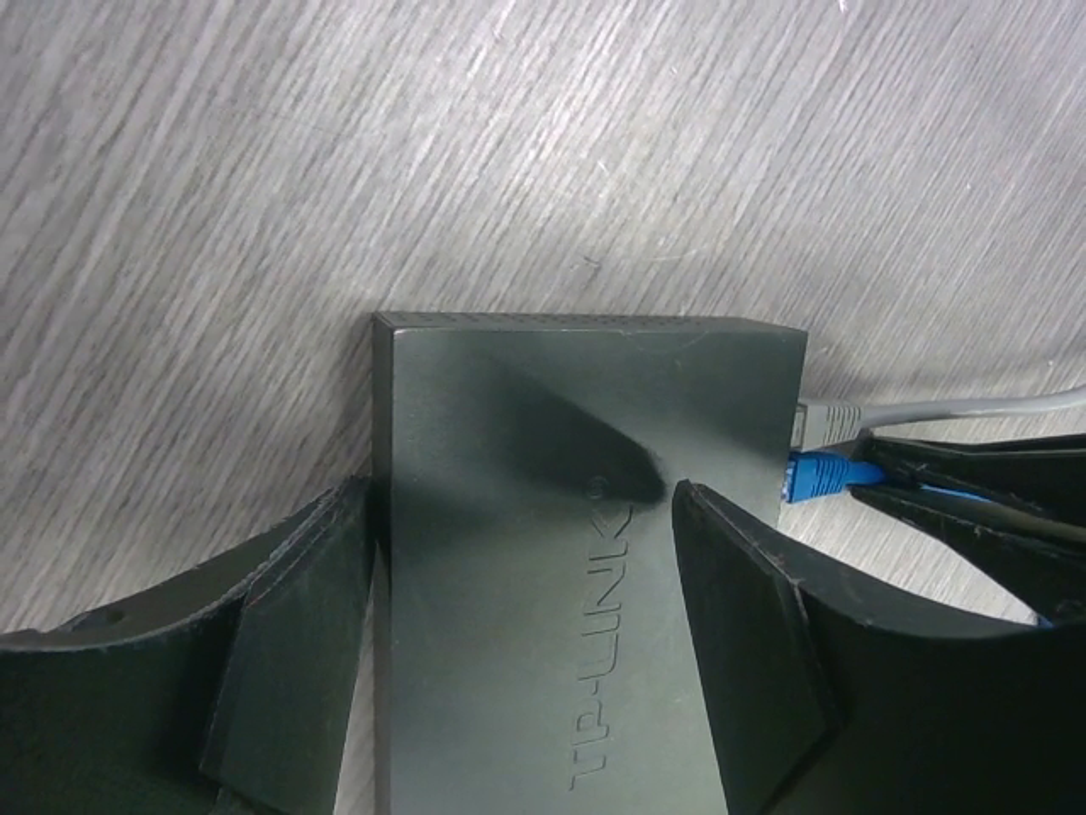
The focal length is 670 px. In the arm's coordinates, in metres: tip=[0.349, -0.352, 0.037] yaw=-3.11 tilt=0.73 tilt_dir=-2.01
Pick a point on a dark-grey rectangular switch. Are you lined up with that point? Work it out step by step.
Dark-grey rectangular switch: pixel (537, 440)
Where the gripper would land, going straight down: (529, 492)
Gap right in the image ≈ -0.002 m
Gap up in the image ≈ 0.016 m
Image right, in the arm's axes = (cos(yaw), sin(yaw)) = (cos(-3.11), sin(-3.11)) = (-1.000, -0.032)
Image up, in the arm's axes = (-sin(yaw), cos(yaw)) = (0.032, -1.000)
Move = gap right × image right + gap up × image up = -0.002 × (-1.000, -0.032) + 0.016 × (0.032, -1.000) = (0.003, -0.016) m
Target = tip + move = (0.349, -0.352) + (0.003, -0.016) = (0.352, -0.368) m
Length of the move = √(0.003² + (-0.016)²) = 0.016 m
Lined up (within 0.02 m)? 0.016 < 0.02, so yes
